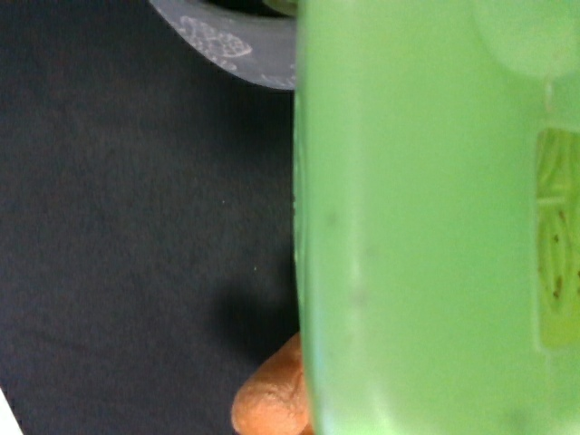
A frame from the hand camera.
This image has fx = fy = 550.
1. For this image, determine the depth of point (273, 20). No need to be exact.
~17 cm
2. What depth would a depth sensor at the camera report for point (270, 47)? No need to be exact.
~18 cm
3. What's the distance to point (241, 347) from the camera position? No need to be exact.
~29 cm
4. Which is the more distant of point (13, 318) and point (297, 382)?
point (13, 318)
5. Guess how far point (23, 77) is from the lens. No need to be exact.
~29 cm
